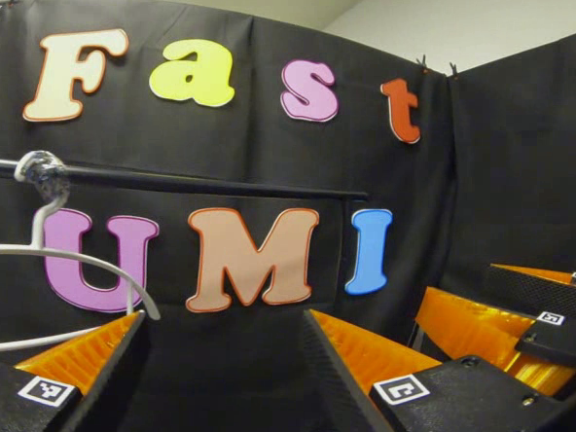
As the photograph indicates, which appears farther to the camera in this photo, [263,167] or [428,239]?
[428,239]

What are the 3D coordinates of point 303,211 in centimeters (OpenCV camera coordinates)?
(3.8, -1.1, 76.5)

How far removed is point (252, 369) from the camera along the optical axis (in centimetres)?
72.5

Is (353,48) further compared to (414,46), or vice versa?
(414,46)

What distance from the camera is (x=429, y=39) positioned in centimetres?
120.0

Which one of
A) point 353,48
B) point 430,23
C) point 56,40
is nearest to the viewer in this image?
point 56,40

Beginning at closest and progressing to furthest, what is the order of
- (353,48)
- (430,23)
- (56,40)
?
(56,40)
(353,48)
(430,23)

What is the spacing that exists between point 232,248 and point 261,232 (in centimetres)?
8.3

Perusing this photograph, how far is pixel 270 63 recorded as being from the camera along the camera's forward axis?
785 mm

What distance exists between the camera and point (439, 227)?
3.244ft

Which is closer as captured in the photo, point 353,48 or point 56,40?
point 56,40

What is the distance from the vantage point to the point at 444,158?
103.5 cm

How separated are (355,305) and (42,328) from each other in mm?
839

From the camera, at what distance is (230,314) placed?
70.2cm

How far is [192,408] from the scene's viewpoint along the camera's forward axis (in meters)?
0.662

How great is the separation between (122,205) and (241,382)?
0.599 meters

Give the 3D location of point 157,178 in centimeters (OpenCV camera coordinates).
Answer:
(-11.9, -3.7, 26.3)

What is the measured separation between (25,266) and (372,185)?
946 mm

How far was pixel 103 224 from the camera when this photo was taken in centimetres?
59.9

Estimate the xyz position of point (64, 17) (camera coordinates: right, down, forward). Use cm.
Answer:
(-65.3, -67.6, 57.0)

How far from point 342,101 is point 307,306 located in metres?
0.665

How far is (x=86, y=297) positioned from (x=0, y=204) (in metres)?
0.335

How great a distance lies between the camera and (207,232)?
2.201ft
